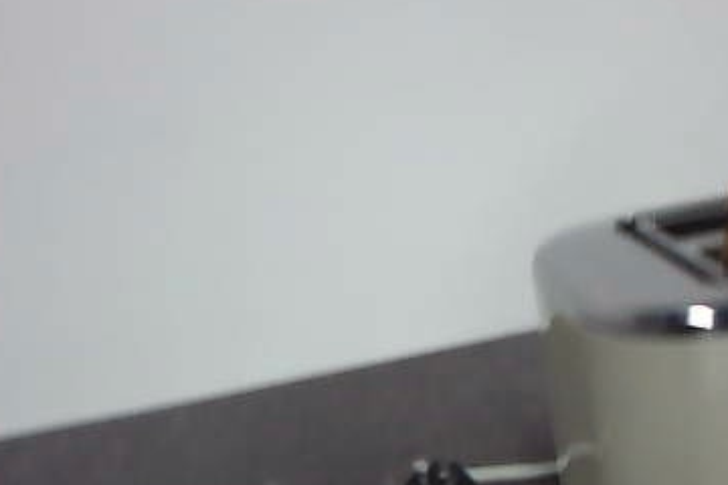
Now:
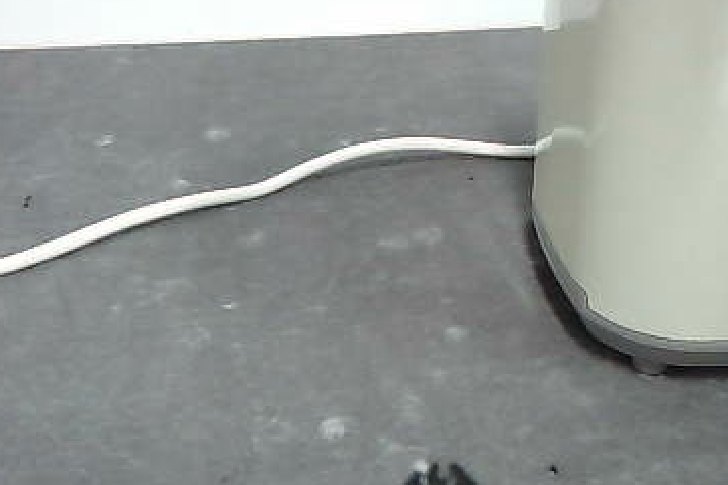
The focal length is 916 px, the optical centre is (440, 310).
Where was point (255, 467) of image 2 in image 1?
out of view
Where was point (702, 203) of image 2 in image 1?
out of view
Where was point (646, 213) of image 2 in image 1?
out of view
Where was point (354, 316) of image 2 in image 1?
out of view
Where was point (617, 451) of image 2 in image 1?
out of view
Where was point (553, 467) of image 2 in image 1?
out of view
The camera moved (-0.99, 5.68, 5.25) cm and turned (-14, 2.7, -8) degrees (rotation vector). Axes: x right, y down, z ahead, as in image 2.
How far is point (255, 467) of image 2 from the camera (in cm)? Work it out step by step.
Same point in image 1: out of view, so can't triangulate
Depth ≈ 30.7 cm
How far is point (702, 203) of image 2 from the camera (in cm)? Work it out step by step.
Same point in image 1: out of view, so can't triangulate
Depth ≈ 30.1 cm
